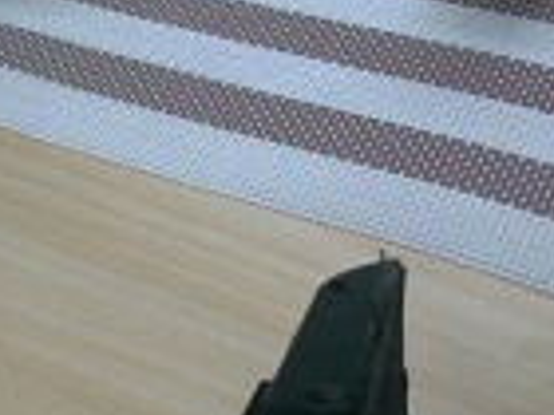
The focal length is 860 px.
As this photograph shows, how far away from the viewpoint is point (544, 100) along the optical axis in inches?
6.58

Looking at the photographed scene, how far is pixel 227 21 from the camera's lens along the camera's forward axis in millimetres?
207

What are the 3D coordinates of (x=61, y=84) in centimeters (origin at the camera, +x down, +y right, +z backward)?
(-2.7, -4.6, -21.2)

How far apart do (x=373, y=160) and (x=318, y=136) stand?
14 millimetres

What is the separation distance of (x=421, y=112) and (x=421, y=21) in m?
0.03

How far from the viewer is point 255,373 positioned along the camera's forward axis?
156mm

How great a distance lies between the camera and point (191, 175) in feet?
0.61

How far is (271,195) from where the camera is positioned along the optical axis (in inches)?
6.94

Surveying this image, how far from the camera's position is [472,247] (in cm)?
15.5

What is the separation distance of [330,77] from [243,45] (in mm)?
24

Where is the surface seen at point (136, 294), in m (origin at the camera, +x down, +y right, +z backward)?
(0.017, -0.026, -0.174)

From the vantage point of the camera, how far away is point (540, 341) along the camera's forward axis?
0.14 m

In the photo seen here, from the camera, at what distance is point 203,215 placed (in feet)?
0.59

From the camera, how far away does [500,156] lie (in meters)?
0.16

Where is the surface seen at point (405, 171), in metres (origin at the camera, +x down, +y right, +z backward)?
(-0.007, 0.025, -0.169)

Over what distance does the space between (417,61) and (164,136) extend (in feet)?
0.18

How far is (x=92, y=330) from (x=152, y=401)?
0.02 meters

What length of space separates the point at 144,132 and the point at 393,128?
55 millimetres
